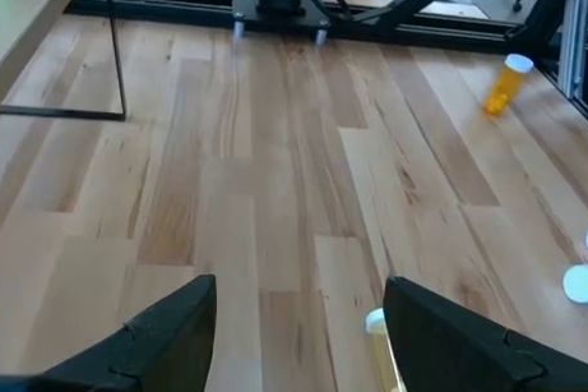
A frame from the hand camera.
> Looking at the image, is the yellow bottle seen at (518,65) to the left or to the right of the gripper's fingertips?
Right
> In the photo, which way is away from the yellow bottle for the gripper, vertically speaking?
Down
